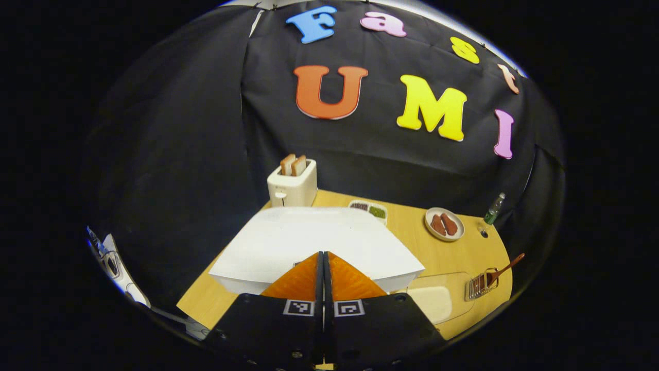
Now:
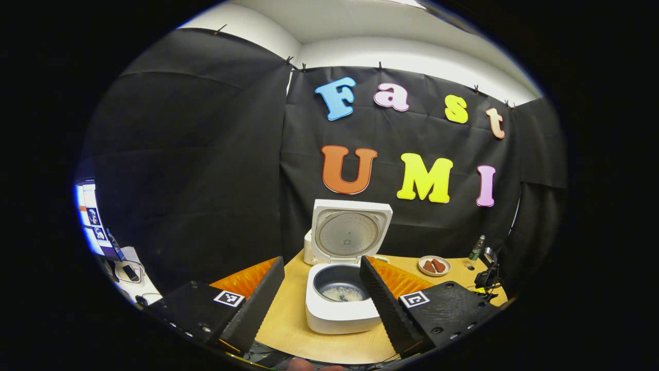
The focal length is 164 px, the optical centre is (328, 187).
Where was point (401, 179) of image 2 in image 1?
[402, 102]
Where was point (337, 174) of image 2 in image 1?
[316, 96]
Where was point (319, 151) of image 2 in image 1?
[291, 74]
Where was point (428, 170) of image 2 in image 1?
[437, 97]
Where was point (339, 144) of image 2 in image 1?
[316, 64]
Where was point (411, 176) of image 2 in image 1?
[415, 101]
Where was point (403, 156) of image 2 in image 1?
[404, 78]
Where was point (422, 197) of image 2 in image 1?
[430, 128]
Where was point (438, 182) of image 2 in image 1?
[450, 114]
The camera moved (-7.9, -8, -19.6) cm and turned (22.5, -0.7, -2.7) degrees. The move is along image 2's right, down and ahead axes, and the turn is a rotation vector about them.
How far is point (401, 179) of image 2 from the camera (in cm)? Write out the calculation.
Same point in image 1: (402, 102)
Lens distortion: too large to triangulate
Estimated depth: about 84.1 cm
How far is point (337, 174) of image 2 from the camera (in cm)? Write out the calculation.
Same point in image 1: (316, 96)
Lens distortion: too large to triangulate
Estimated depth: about 90.4 cm
